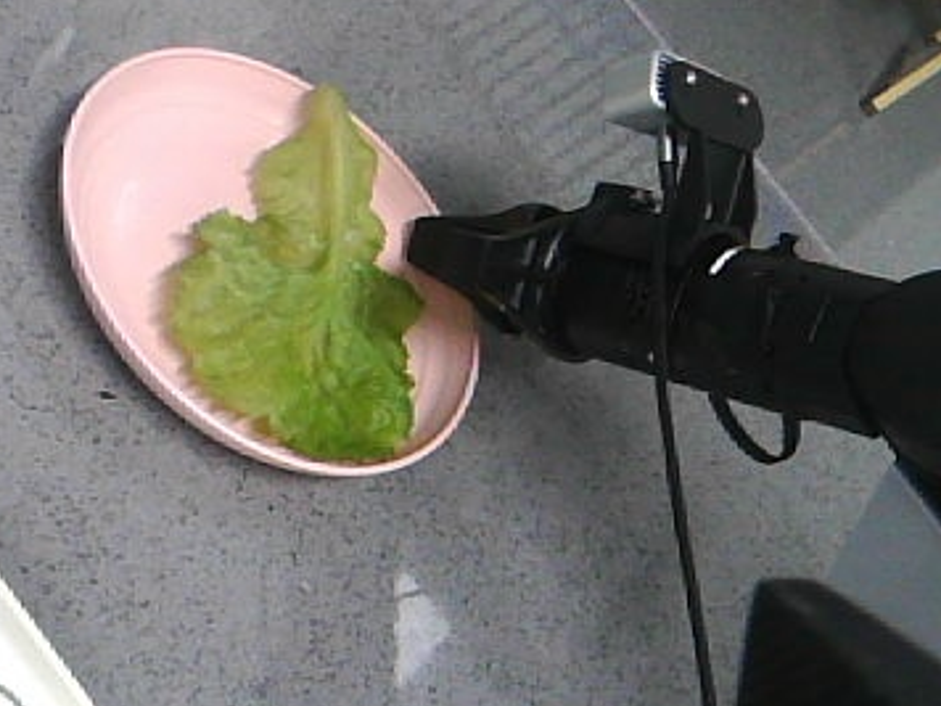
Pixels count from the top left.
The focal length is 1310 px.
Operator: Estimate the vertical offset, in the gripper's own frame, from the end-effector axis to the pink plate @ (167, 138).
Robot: It's 4.5 centimetres down in the gripper's frame.
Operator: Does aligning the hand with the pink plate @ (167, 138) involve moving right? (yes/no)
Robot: No
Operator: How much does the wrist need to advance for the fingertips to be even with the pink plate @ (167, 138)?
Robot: Something like 44.0 centimetres.
